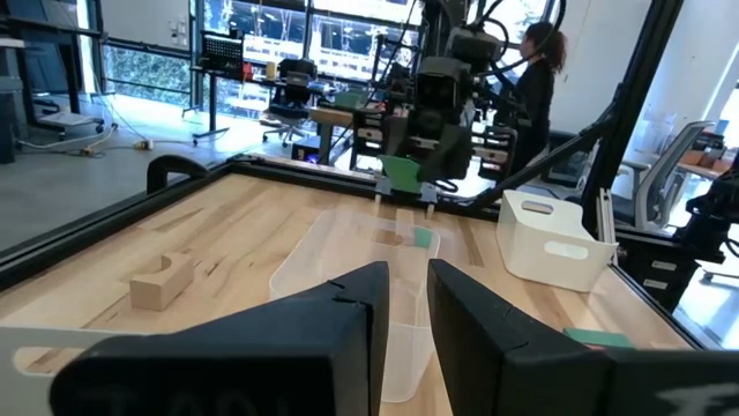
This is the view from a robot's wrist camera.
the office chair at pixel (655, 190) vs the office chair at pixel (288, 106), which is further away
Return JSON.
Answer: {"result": "office chair at pixel (288, 106)"}
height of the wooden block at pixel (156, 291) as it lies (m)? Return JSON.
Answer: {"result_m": 0.031}
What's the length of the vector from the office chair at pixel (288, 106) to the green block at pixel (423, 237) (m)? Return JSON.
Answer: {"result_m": 3.277}
